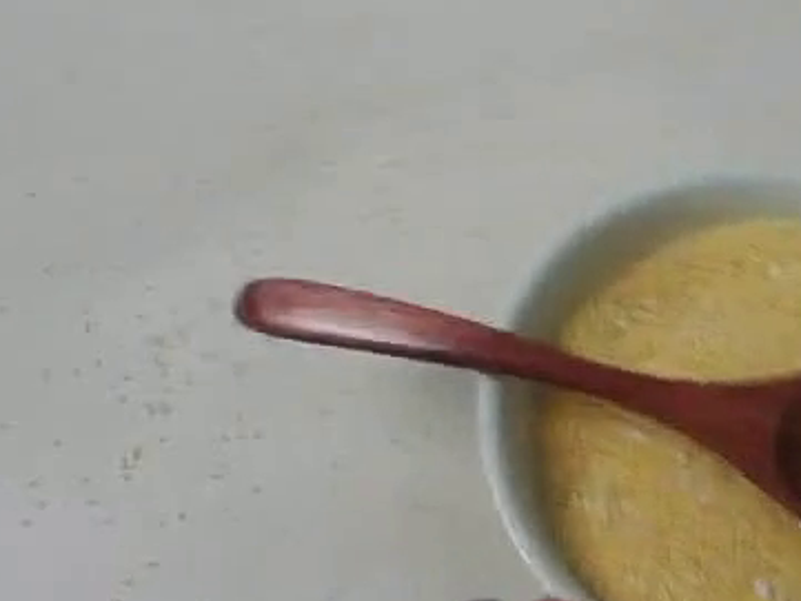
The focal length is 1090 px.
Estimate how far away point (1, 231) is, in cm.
33.6
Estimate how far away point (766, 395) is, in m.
0.238
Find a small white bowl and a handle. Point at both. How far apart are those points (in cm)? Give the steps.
Small white bowl: at (644, 222), depth ~ 27.0 cm
Handle: at (305, 311), depth ~ 25.3 cm
Gap in the image plane ~ 8.4 cm
Depth gap = 27.0 - 25.3 = 1.7 cm
Straight-line distance = sqrt(gap in the image plane**2 + depth gap**2) = sqrt(8.4**2 + 1.7**2) = 8.6 cm
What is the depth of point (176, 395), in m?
0.310
